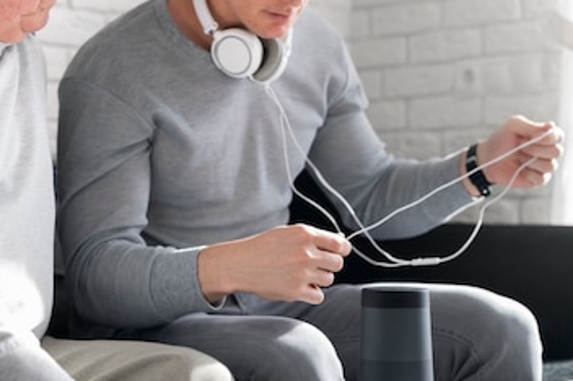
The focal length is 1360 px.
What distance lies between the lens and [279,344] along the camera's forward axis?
188cm

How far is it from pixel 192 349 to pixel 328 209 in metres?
0.81

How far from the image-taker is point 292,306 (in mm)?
2273

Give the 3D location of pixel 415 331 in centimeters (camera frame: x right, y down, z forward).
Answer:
(14, 16, 153)

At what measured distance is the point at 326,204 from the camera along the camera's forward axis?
266cm

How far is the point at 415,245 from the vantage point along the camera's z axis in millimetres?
2793

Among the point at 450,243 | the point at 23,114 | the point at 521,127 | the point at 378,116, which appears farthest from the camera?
the point at 378,116

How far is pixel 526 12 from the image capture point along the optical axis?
3286mm

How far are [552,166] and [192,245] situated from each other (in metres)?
0.63

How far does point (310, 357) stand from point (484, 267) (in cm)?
94

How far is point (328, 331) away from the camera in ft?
7.28

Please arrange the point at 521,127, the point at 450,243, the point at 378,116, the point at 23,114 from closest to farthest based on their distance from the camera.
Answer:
the point at 23,114
the point at 521,127
the point at 450,243
the point at 378,116

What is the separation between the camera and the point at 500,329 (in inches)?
84.0

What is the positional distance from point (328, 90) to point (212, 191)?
0.38 metres

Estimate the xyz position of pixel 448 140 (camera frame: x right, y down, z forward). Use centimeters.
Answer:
(41, -13, 344)

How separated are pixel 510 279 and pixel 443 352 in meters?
0.58

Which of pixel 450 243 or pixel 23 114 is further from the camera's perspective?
pixel 450 243

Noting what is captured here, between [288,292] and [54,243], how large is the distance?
0.53 meters

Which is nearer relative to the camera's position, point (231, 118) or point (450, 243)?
point (231, 118)

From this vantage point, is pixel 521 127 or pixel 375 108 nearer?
pixel 521 127

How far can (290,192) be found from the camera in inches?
93.0

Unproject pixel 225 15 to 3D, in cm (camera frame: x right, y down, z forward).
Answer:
(-10, -29, 221)

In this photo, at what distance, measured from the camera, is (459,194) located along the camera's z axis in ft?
7.97
